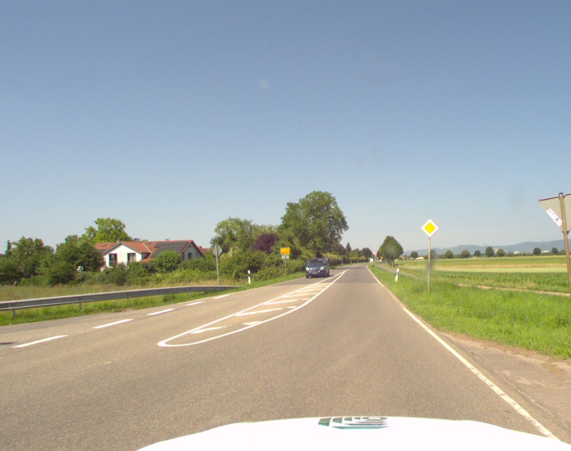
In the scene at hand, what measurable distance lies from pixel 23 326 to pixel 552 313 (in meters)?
15.9

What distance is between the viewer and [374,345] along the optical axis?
722cm

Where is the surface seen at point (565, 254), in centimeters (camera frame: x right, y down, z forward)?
(507, 50, 696)

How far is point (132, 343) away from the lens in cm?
900

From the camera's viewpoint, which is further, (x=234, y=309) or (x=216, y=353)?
(x=234, y=309)

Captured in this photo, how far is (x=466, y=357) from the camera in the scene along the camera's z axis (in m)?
6.09

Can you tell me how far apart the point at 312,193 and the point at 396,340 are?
2850 inches

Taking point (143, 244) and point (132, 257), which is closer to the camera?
point (132, 257)

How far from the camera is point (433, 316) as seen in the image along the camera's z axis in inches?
405

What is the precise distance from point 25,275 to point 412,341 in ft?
239

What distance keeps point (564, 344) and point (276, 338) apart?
204 inches

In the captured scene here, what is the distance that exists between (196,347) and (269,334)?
161 centimetres

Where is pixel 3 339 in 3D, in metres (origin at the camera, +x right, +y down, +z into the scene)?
(-6.62, 2.74, 11.06)

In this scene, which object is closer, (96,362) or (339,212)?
(96,362)

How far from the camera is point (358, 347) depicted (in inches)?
279

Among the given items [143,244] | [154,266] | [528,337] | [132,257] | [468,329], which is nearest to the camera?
[528,337]

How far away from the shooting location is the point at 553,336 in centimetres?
700

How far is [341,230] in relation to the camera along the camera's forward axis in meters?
79.0

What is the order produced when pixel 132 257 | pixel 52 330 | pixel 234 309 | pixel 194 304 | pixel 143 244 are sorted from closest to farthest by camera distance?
pixel 52 330 < pixel 234 309 < pixel 194 304 < pixel 132 257 < pixel 143 244

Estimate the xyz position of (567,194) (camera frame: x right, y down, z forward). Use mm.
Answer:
(5190, -587, 7161)

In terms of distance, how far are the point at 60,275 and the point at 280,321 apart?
5892 centimetres

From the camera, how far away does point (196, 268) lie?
5969 cm

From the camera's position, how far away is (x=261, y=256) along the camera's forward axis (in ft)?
161
